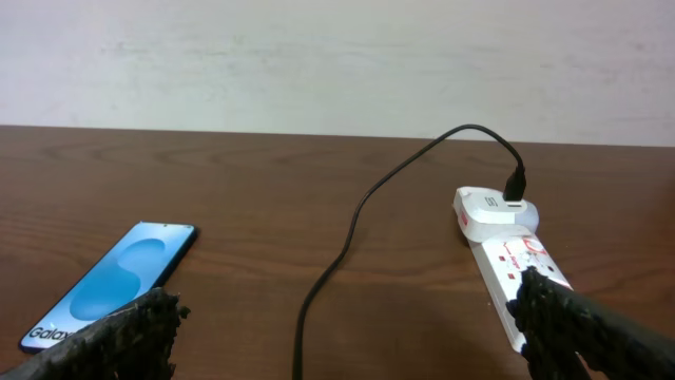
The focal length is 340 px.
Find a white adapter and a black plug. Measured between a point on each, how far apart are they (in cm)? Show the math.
White adapter: pixel (498, 222), depth ≈ 31.6 cm
Black plug: pixel (514, 190), depth ≈ 33.0 cm
Offset in the image plane ≈ 3.7 cm
Depth offset = 33.0 − 31.6 = 1.4 cm
Distance = √(offset in the image plane² + depth offset²) = √(3.7² + 1.4²) = 4.0 cm
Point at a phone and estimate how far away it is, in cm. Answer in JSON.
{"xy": [134, 268], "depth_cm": 32.2}
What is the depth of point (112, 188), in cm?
46.2
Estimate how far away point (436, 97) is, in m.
0.561
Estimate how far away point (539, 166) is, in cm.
52.1
